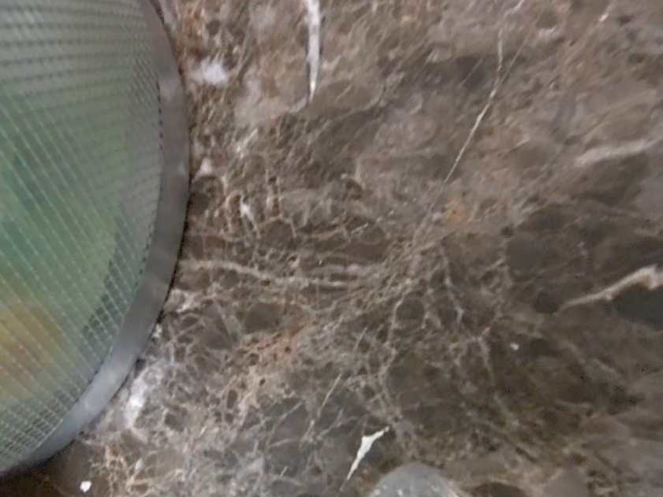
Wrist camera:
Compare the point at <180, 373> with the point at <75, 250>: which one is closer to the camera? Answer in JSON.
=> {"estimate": "point at <75, 250>"}
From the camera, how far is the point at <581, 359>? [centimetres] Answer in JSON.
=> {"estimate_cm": 13.6}
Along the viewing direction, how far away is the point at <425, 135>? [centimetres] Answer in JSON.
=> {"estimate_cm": 16.1}
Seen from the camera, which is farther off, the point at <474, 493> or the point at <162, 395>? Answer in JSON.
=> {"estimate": "point at <162, 395>"}
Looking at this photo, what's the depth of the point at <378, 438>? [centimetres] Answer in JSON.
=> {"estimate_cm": 14.8}
